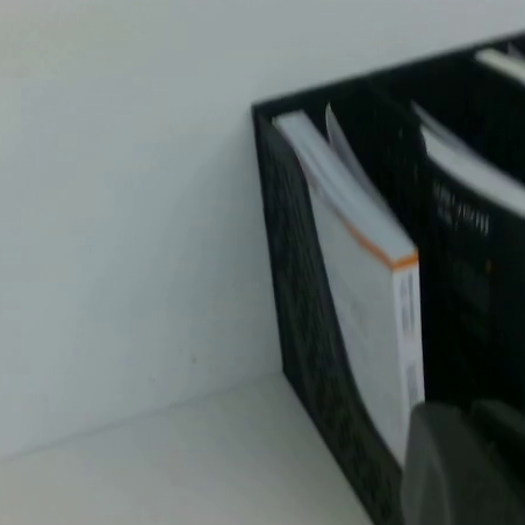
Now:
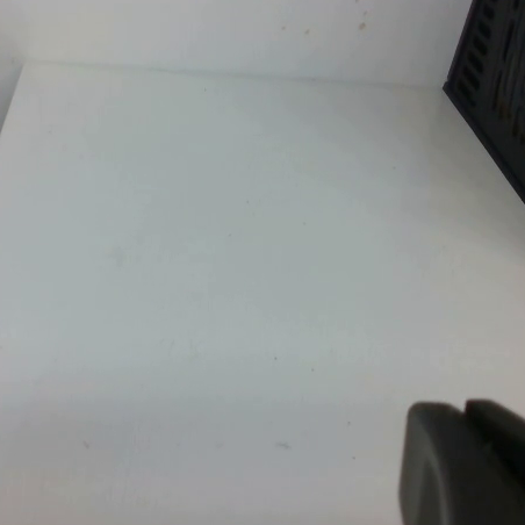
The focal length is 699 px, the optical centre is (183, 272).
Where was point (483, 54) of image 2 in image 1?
[298, 360]
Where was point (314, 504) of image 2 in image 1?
out of view
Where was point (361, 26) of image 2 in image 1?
[193, 360]
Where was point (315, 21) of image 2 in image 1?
[152, 371]
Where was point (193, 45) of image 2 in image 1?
[57, 423]
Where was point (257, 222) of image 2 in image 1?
out of view
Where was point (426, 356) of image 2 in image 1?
out of view
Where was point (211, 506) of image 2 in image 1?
out of view
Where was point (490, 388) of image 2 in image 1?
out of view
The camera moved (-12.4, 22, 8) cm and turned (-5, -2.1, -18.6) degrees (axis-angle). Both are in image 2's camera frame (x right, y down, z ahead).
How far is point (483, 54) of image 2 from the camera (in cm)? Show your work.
In image 1: (298, 360)
Lens distortion: small
Corrected for the turn = (298, 360) rotated by (5, 2.1, 18.6) degrees = (299, 336)
Shift in y = 336 - 54 = 282 px
Pixels from centre = 336 - 272 = 64 px
Depth = (focal length * move down - pixels from centre * move ahead) / shift = (699 * 22 - 64 * 8) / 282 = (15378 - 512) / 282 = 14866 / 282 = 52.7 cm
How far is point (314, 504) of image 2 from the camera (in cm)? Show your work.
In image 1: out of view, so can't triangulate
Depth by eye: about 27.0 cm
